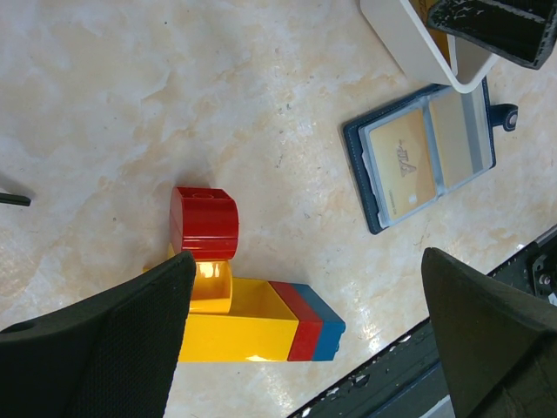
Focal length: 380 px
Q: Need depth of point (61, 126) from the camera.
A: 23.3 centimetres
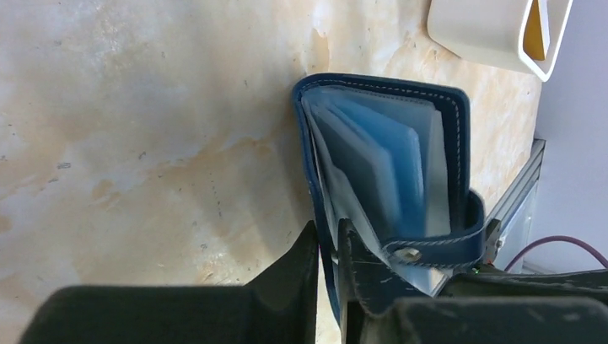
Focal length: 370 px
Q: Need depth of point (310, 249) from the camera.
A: 12.3 centimetres
